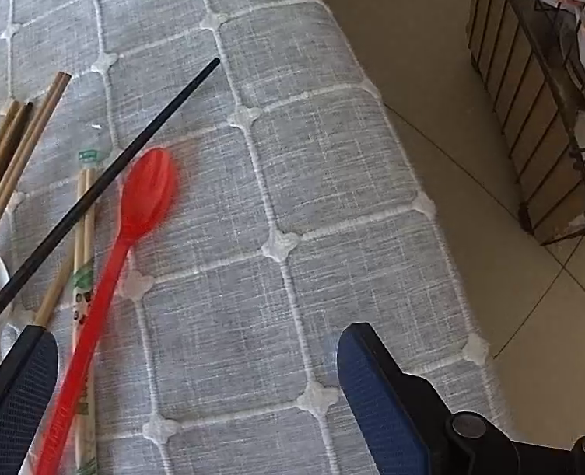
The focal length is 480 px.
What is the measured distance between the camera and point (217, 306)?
0.21 metres

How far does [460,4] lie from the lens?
58.6cm

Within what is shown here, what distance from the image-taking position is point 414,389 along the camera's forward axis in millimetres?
94

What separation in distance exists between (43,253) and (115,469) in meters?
0.12

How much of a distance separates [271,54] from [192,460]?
0.21 meters

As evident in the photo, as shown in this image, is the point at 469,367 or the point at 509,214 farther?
the point at 509,214

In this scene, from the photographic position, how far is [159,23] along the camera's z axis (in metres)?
0.26

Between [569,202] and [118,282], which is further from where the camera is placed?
[569,202]

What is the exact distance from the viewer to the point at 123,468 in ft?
0.64

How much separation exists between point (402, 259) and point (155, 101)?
0.15 meters

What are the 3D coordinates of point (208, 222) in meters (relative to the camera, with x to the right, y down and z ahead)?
(-0.040, -0.007, 0.224)

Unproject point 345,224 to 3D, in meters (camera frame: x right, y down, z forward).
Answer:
(0.024, -0.006, 0.214)

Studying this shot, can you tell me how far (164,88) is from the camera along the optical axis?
9.71 inches

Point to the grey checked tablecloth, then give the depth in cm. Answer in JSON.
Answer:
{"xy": [275, 143], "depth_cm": 22.9}

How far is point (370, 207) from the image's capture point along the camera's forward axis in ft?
0.71

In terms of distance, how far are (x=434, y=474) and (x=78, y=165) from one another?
233mm

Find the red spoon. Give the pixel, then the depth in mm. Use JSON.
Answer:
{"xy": [120, 252], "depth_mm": 216}

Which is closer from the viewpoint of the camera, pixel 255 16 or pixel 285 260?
pixel 285 260

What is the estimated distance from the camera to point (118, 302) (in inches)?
8.56
